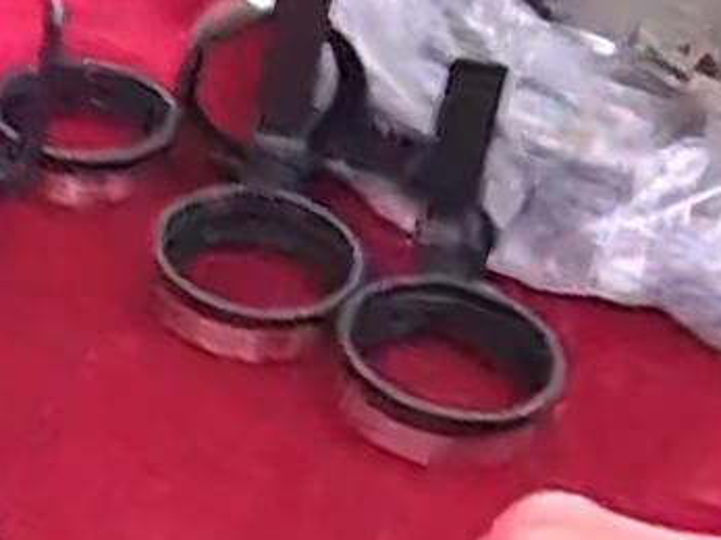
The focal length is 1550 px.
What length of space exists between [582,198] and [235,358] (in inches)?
5.78

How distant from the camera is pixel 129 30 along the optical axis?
0.759 metres

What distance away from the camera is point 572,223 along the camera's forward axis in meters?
0.578

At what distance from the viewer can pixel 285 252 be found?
582 millimetres

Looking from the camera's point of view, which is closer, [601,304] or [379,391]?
[379,391]

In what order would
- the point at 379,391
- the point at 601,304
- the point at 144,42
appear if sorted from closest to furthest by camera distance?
the point at 379,391
the point at 601,304
the point at 144,42

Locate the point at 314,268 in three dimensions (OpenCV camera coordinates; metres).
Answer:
(-0.017, 0.000, 0.583)

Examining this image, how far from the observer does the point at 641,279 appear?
564 mm

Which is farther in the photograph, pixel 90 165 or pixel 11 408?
pixel 90 165

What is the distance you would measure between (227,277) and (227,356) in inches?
2.55

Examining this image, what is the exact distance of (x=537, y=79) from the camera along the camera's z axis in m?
0.623

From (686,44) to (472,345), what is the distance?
0.172m

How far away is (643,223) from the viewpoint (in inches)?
22.29

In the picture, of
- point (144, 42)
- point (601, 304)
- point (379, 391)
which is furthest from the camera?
point (144, 42)

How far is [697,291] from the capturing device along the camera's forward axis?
557 mm

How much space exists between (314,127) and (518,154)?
81mm

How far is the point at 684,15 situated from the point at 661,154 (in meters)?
0.081

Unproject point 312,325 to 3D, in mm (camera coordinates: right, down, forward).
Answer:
(-16, 18, 518)

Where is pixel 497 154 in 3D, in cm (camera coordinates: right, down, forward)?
(5.3, -4.4, 60.2)

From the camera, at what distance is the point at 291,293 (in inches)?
22.95

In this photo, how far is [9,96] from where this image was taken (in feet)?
1.891

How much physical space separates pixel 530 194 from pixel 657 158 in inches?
1.87
